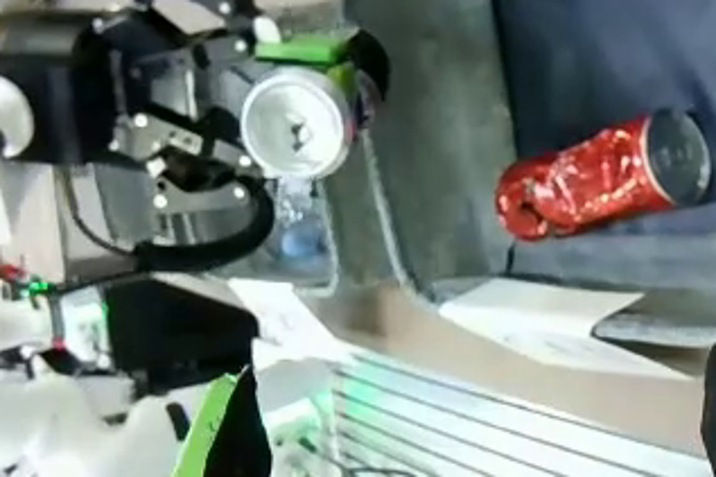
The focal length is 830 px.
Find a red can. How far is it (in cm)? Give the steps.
Position in the image: (647, 163)
Edges: (592, 139), (612, 218)
Size in pixels = sqrt((612 - 592)**2 + (218 - 139)**2) = 81 px
Real size ~ 4.4 cm
Depth = focal length * real size / size in pixels = 830 * 4.4 / 81 = 45.1 cm
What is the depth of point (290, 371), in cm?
115.7
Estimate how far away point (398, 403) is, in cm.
96.7
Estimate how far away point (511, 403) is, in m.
0.804
